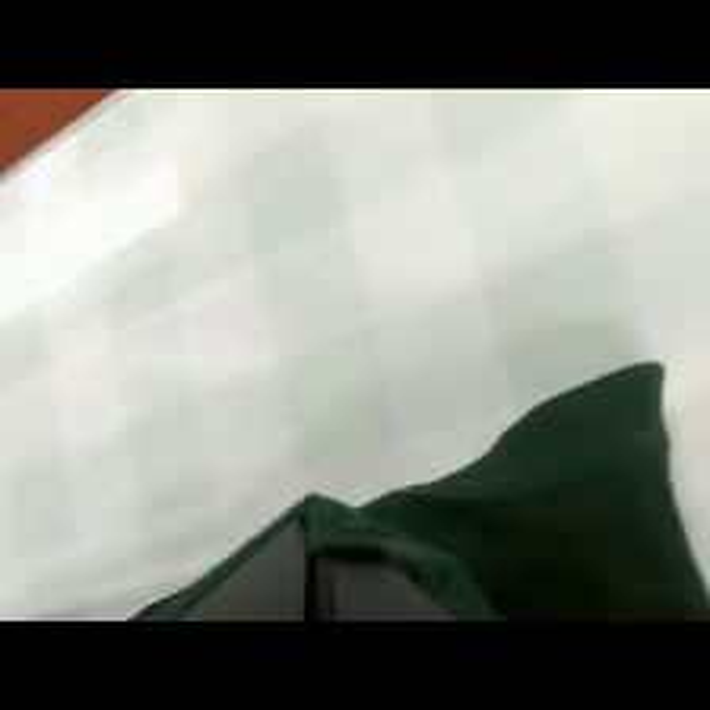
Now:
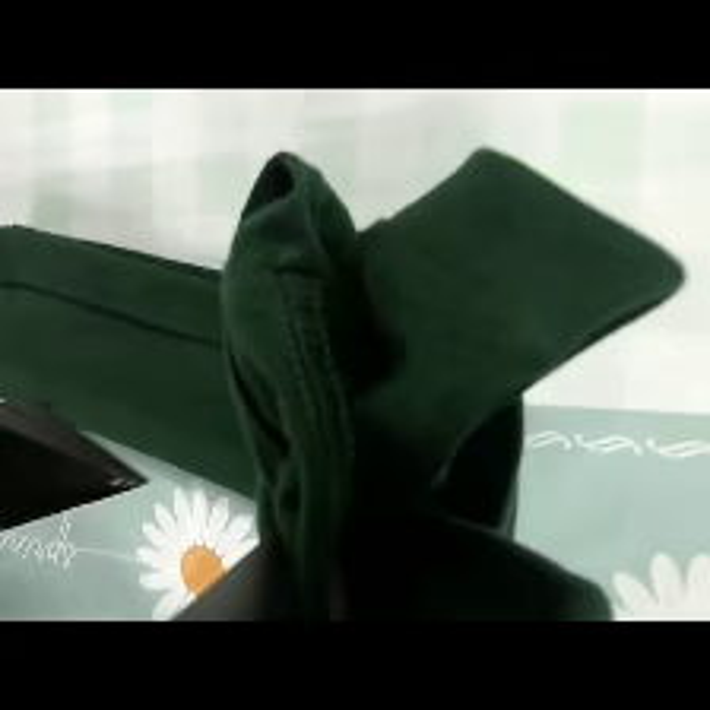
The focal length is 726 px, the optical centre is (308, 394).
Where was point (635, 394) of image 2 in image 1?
out of view
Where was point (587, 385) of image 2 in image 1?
out of view
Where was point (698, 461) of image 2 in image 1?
out of view
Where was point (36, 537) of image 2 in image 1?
out of view
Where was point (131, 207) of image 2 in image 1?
out of view
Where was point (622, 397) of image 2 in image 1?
out of view
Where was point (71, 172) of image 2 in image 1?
out of view
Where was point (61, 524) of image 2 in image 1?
out of view
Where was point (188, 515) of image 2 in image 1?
out of view
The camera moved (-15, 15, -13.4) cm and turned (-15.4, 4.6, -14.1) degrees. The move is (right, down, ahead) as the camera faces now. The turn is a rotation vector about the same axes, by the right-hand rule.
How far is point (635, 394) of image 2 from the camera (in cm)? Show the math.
Same point in image 1: out of view, so can't triangulate
Depth by eye ~ 38.2 cm
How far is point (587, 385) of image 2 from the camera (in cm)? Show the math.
Same point in image 1: out of view, so can't triangulate
Depth by eye ~ 39.3 cm
